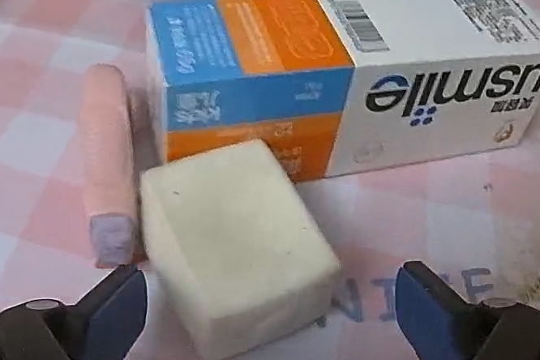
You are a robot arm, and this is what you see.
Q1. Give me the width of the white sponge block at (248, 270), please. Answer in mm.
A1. About 45 millimetres, judging by the image.

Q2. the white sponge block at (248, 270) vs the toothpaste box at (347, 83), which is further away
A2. The toothpaste box, by depth.

